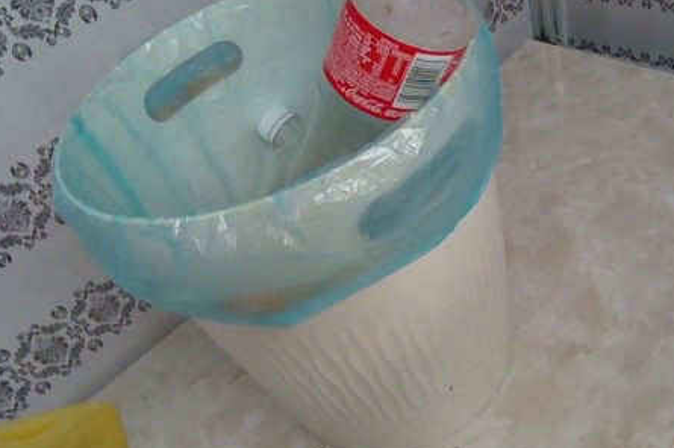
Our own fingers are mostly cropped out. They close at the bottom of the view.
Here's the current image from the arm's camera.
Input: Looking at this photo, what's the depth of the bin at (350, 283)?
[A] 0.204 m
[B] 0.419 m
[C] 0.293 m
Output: [C] 0.293 m
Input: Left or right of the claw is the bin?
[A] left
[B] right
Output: [A] left
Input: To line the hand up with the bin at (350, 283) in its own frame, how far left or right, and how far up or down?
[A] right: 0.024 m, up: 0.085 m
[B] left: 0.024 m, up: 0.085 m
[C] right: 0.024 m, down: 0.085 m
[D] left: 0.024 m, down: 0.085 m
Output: [D] left: 0.024 m, down: 0.085 m
